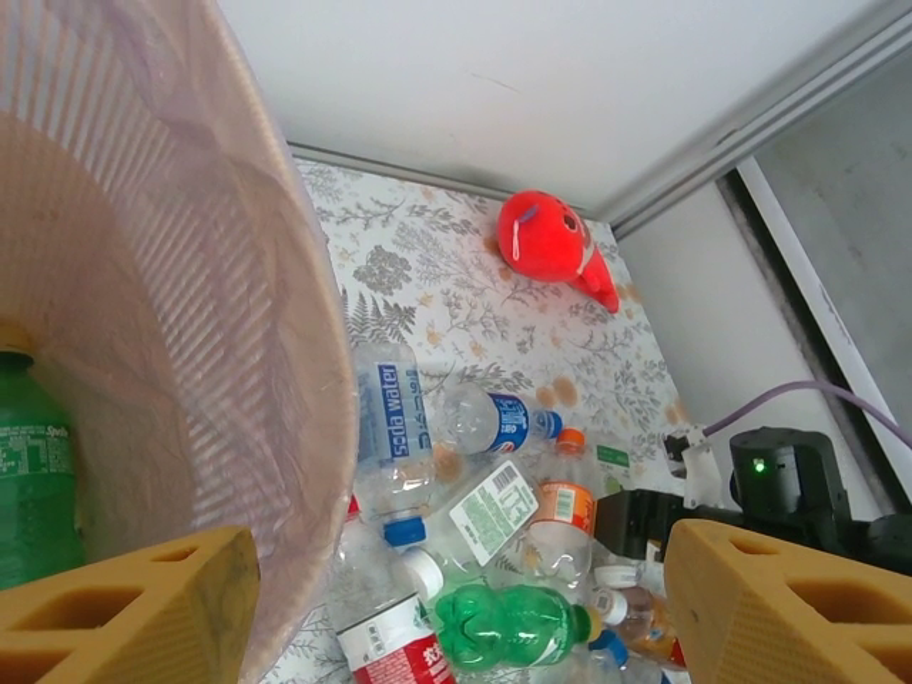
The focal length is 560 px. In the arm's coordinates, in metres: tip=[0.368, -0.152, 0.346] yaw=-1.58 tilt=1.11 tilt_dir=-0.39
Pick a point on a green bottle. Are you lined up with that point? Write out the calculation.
Green bottle: pixel (32, 470)
Going straight down, the gripper lands at: (326, 587)
Error right in the image ≈ -0.073 m
Error up in the image ≈ 0.073 m
Image right, in the arm's axes = (cos(yaw), sin(yaw)) = (cos(-1.58), sin(-1.58)) = (-0.009, -1.000)
Image up, in the arm's axes = (-sin(yaw), cos(yaw)) = (1.000, -0.009)
Move = error right × image right + error up × image up = -0.073 × (-0.009, -1.000) + 0.073 × (1.000, -0.009) = (0.074, 0.072) m
Goal = tip + move = (0.368, -0.152) + (0.074, 0.072) = (0.442, -0.080) m
Distance to move = √(0.074² + 0.072²) = 0.103 m
Lined up (within 0.02 m)? 0.103 ≥ 0.02, so no
